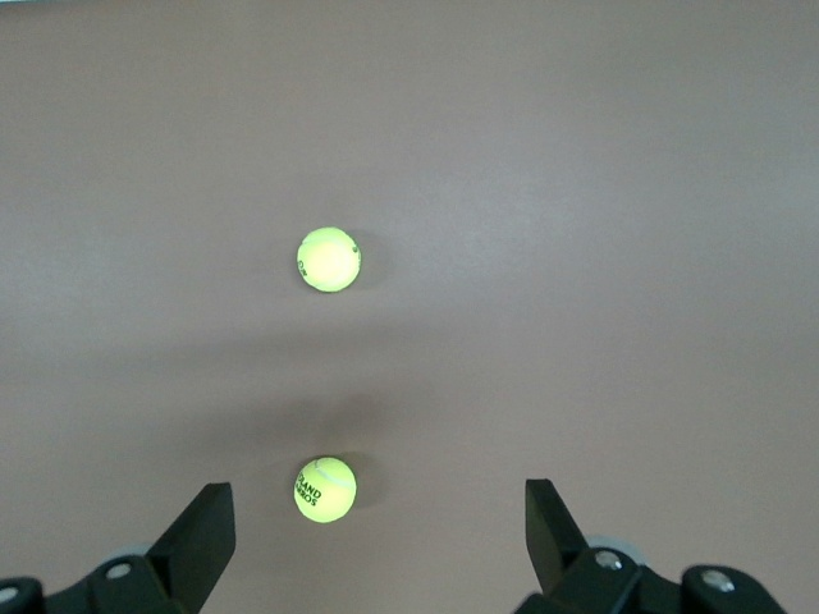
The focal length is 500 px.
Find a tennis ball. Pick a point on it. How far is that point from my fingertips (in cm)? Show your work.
Where the fingertips would meet: at (380, 489), depth ≈ 16.4 cm
Tennis ball: at (325, 482), depth ≈ 52.3 cm
Ahead = object depth - fingertip depth = 52.3 - 16.4 = 35.9 cm
Right of the fingertips ≈ -8.1 cm
Down from the fingertips ≈ 12.4 cm
Straight-line distance = √(ahead² + right² + down²) = √(35.9² + (-8.1)² + 12.4²) = 38.8 cm
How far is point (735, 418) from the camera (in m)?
0.582
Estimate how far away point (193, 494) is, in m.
0.579
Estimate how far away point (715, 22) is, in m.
0.546
